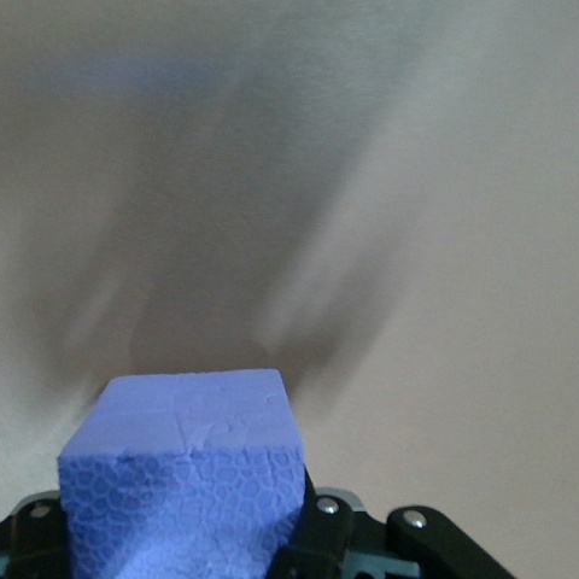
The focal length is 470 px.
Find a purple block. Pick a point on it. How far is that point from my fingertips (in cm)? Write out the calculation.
Where the fingertips would meet: pixel (196, 461), depth: about 16.4 cm
Purple block: pixel (182, 469), depth: about 10.6 cm
Forward = object depth - fingertip depth = 10.6 - 16.4 = -5.8 cm
Right of the fingertips: about 0.1 cm
Down from the fingertips: about -1.9 cm
Distance = sqrt(forward^2 + right^2 + down^2) = sqrt((-5.8)^2 + 0.1^2 + (-1.9)^2) = 6.1 cm
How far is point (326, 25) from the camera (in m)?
0.164
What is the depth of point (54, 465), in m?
0.172
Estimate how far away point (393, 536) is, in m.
0.103
